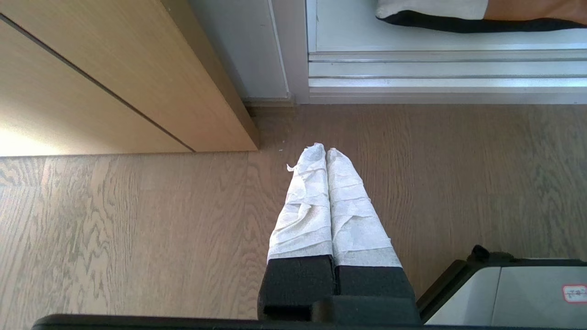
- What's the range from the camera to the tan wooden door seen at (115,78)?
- about 38.4 centimeters
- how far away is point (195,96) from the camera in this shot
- about 43.6 centimeters
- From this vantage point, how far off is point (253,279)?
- about 67.7 centimeters
